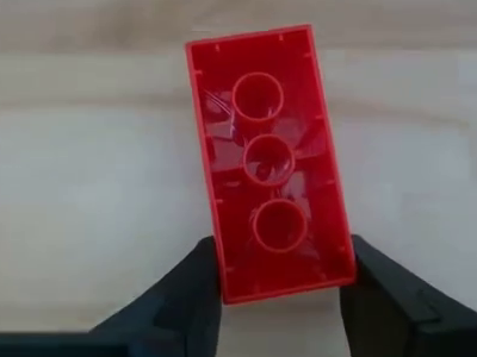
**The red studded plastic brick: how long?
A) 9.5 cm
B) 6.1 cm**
B

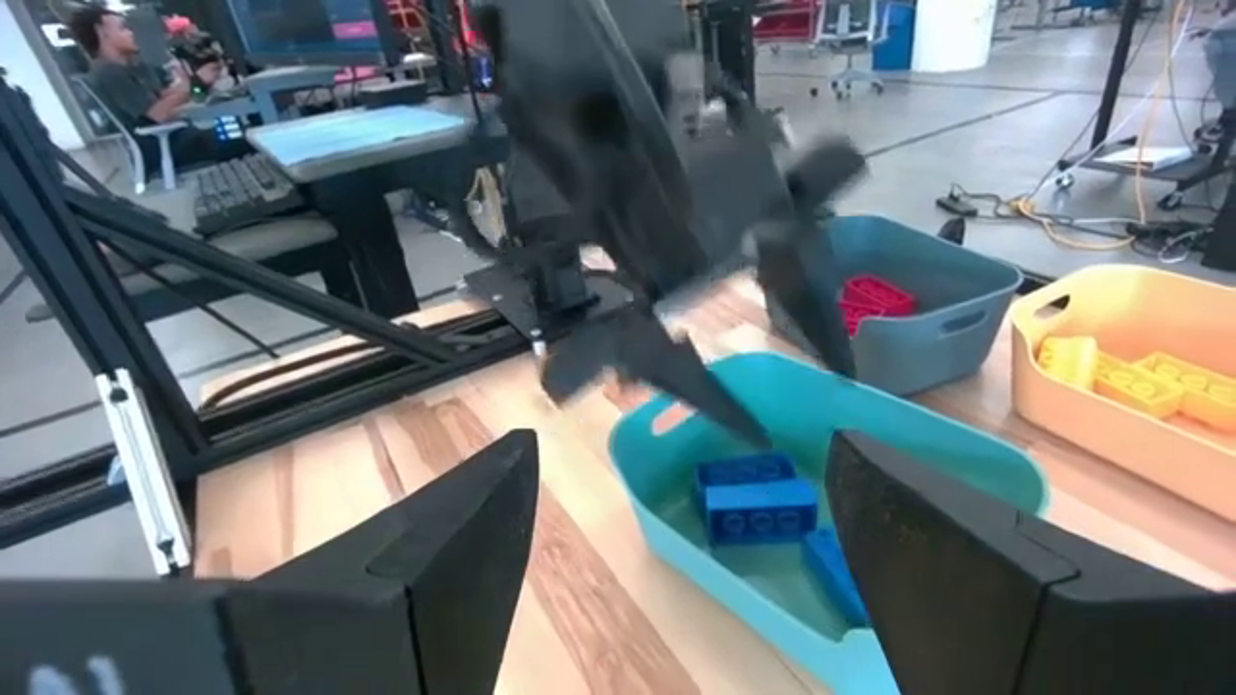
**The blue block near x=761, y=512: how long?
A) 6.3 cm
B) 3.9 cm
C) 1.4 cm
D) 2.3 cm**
A

